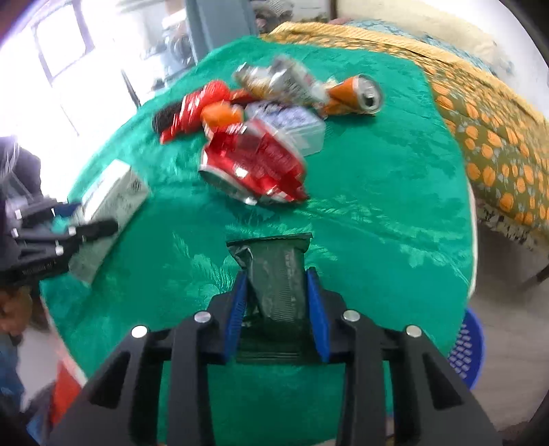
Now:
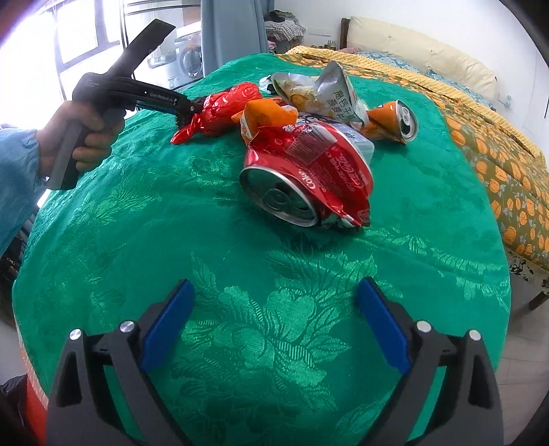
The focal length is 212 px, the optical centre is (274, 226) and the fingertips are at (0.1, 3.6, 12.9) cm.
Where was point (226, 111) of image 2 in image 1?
[199, 110]
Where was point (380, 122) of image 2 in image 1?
[341, 99]
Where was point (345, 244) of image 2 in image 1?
[287, 215]
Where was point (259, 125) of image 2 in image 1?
[214, 126]
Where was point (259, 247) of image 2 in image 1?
[218, 224]
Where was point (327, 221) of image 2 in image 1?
[264, 200]
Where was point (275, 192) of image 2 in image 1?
[225, 183]
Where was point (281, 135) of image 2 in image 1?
[226, 135]
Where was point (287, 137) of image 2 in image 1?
[230, 137]
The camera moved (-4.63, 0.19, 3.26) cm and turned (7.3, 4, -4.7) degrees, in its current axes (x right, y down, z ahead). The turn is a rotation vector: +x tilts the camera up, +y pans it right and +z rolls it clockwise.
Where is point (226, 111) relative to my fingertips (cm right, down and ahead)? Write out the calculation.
Match in image 1: (199, 110)
Lens distortion: too large to triangulate
Estimated depth ≈ 19.8 cm
Right of the camera ≈ -5.1 cm
Down from the camera ≈ -12.4 cm
From the fingertips = (right, down, depth) - fingertips = (-5.1, -12.4, 19.8) - (0.1, 3.6, 12.9) = (-5.2, -16.0, 6.9) cm
Would the fingertips close on that exact spot? no
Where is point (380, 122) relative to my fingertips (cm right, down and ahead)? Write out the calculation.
Match in image 1: (341, 99)
Lens distortion: too large to triangulate
Estimated depth ≈ 20.0 cm
Right of the camera ≈ 12.2 cm
Down from the camera ≈ -12.0 cm
From the fingertips = (right, down, depth) - fingertips = (12.2, -12.0, 20.0) - (0.1, 3.6, 12.9) = (12.1, -15.6, 7.1) cm
Would the fingertips close on that exact spot? no
